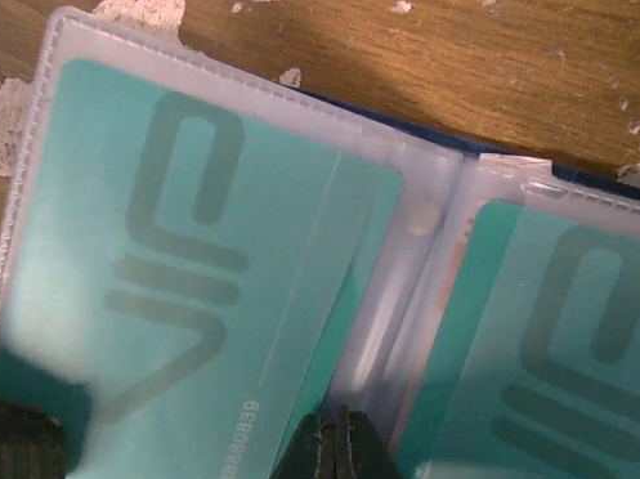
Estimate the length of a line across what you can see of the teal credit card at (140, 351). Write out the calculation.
Real size ≈ 5.5 cm
Edge pixels: (3, 304), (308, 410)
Apparent size = √((308 − 3)² + (410 − 304)²) = 323 px
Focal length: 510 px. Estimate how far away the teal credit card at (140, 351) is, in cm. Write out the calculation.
Depth = focal length × real size ÷ apparent size = 510 × 5.5 ÷ 323 = 8.7 cm
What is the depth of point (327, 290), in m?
0.087
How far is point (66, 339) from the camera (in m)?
0.086
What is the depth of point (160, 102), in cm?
8.3
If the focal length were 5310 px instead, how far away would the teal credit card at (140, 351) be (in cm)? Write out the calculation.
Depth = focal length × real size ÷ apparent size = 5310 × 5.5 ÷ 323 = 90.4 cm
